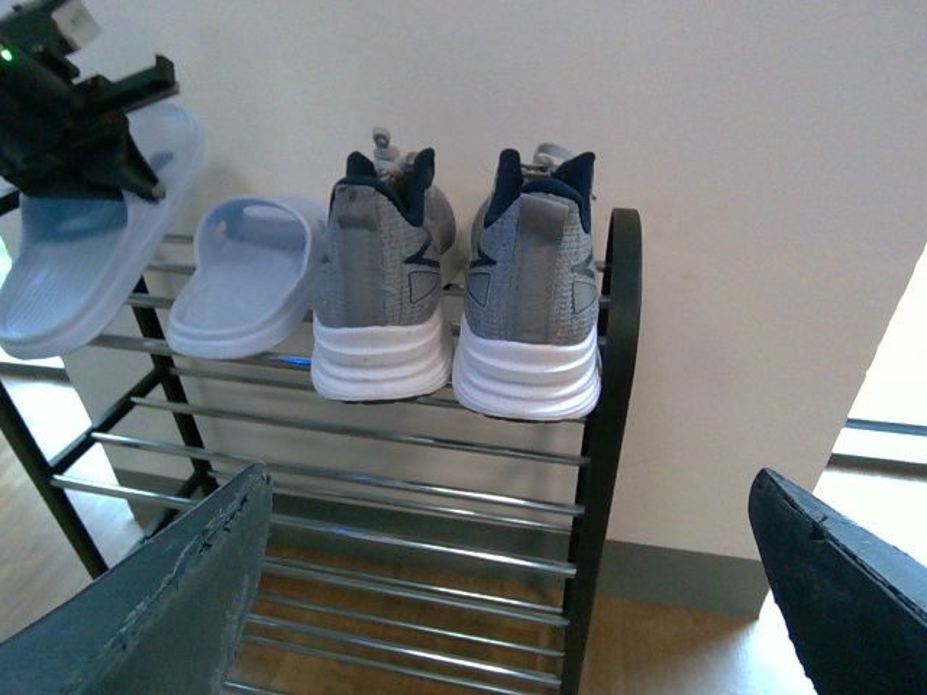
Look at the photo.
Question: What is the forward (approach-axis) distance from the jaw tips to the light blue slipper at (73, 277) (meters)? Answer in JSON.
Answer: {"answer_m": 0.282}

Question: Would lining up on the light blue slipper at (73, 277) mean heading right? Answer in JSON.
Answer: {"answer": false}

